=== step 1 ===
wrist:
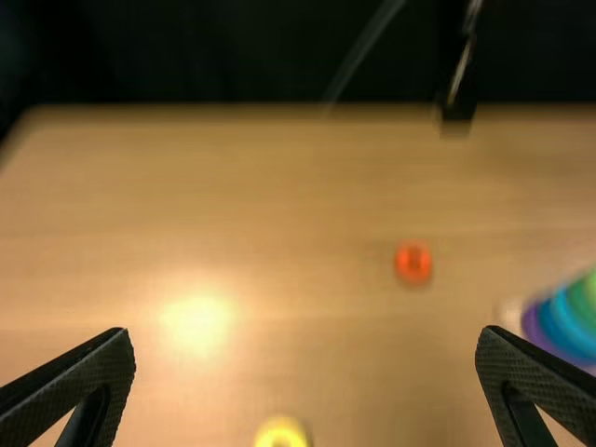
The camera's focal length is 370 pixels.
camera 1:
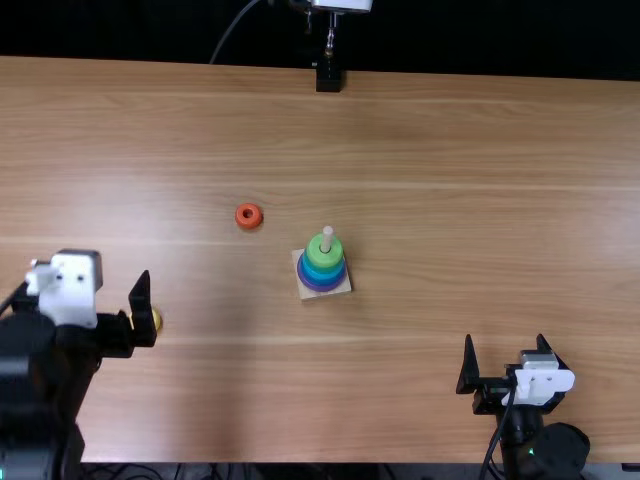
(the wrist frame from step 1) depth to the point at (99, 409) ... 68mm.
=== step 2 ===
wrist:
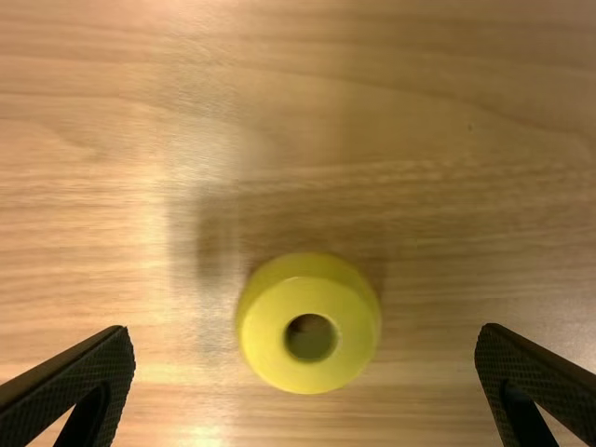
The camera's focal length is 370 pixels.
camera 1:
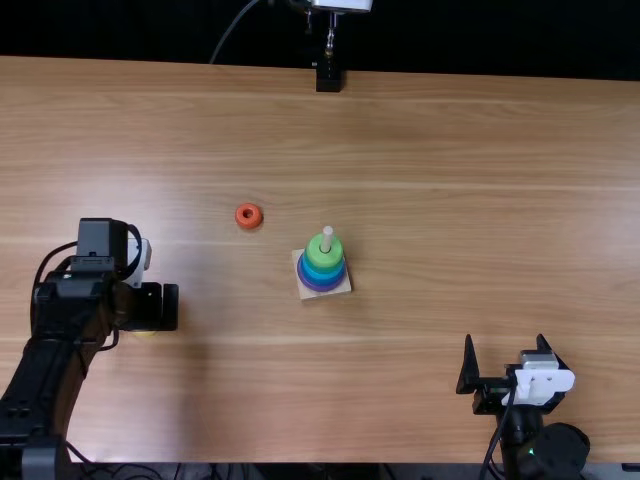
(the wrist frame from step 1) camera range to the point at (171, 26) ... 623mm.
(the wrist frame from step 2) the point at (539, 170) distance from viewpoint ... 123mm.
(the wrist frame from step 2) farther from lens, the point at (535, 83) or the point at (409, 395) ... The point at (409, 395).
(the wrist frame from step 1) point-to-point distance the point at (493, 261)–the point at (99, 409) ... 459mm.
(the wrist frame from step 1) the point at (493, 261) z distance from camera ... 439mm.
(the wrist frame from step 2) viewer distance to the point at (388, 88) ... 115mm.
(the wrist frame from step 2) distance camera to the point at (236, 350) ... 138mm.
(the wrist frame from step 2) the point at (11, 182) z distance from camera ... 119mm.
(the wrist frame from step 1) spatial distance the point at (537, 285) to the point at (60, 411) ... 479mm.
